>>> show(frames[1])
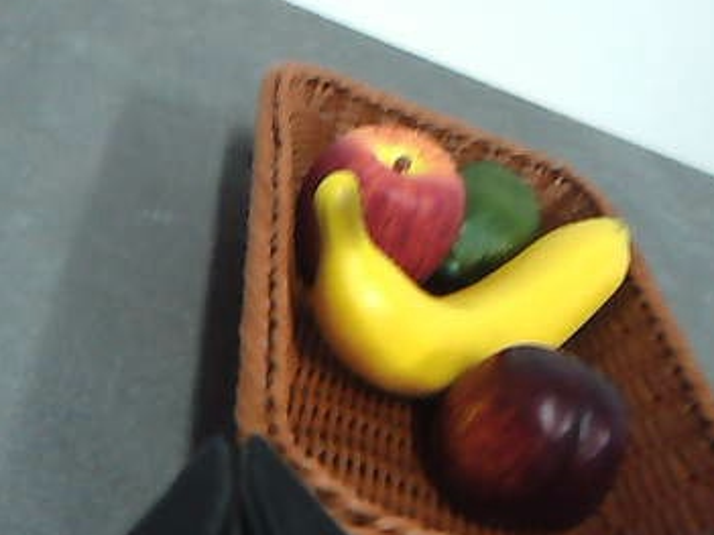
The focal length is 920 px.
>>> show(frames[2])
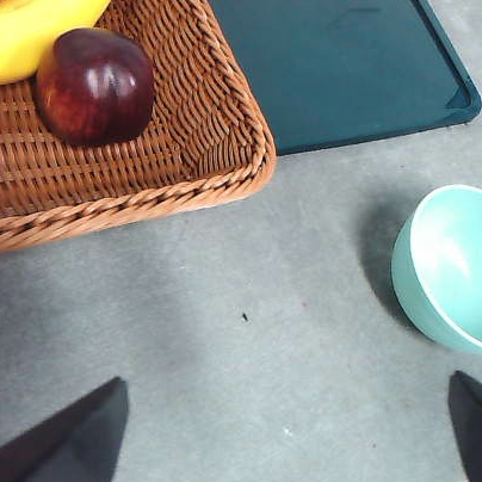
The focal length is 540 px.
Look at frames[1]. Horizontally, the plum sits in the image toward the right.
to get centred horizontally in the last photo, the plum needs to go right.
